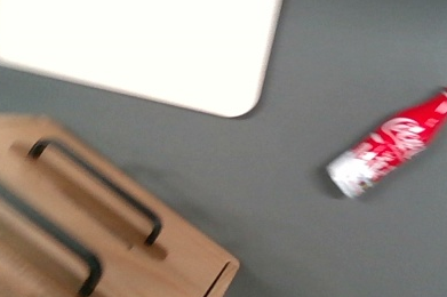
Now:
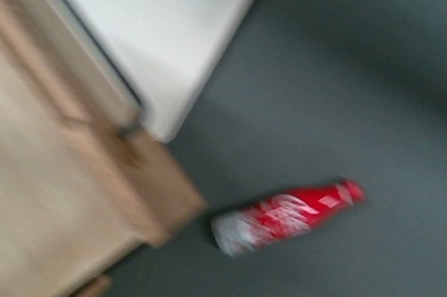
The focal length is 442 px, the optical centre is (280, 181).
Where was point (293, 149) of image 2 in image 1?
[383, 73]
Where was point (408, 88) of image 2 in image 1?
out of view
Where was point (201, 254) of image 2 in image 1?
[323, 207]
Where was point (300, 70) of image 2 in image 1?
out of view
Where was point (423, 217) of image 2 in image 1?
out of view
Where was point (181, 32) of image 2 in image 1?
out of view
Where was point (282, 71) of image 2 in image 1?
out of view
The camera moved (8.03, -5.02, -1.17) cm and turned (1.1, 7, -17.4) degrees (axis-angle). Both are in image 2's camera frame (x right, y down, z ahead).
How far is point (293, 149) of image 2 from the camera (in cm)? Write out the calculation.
Same point in image 1: (383, 73)
Lens distortion: small
Without the rotation = (383, 73) rotated by (-1.1, -7, 17.4) degrees = (353, 111)
Parallax in x = 353 − 293 = 60 px
Pixels from centre = 353 − 280 = 73 px
Depth = (focal length × move right − pixels from centre × move ahead) ÷ parallax = (442 × 8.03 − 73 × (-1.17)) ÷ 60 = (3549.26 − (-85.41)) ÷ 60 = 3634.67 ÷ 60 = 60.6 cm
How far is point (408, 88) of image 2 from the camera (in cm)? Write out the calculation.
Same point in image 1: out of view, so can't triangulate
Depth ≈ 58.5 cm
